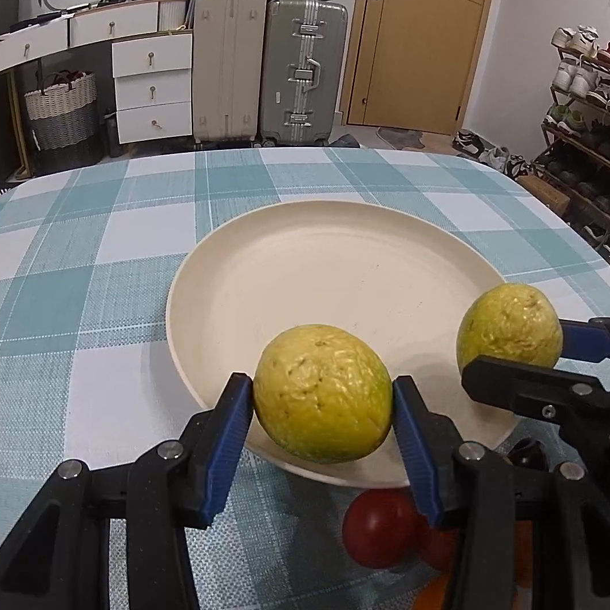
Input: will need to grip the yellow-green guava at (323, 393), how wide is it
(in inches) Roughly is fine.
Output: Approximately 2 inches.
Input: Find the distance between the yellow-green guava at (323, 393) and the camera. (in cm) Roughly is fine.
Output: Approximately 11 centimeters.
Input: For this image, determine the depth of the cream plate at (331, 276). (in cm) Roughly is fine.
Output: Approximately 25 centimeters.
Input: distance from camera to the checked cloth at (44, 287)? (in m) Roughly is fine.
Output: Approximately 0.21 meters.
